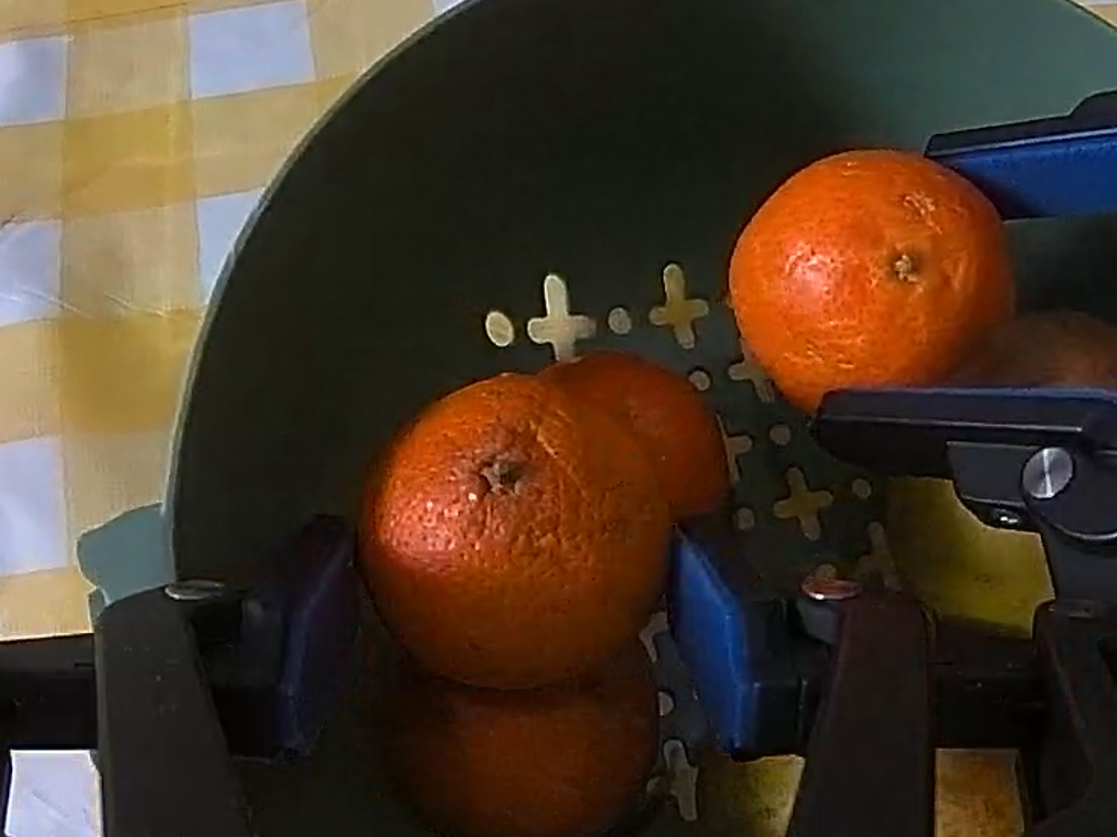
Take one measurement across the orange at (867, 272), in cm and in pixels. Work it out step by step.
Physical size ~ 4.5 cm
Edge pixels: (731, 304), (1004, 241)
Size in pixels = sqrt((1004 - 731)**2 + (304 - 241)**2) = 280 px
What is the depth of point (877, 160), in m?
0.175
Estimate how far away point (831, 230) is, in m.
0.168
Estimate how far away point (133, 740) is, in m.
0.076
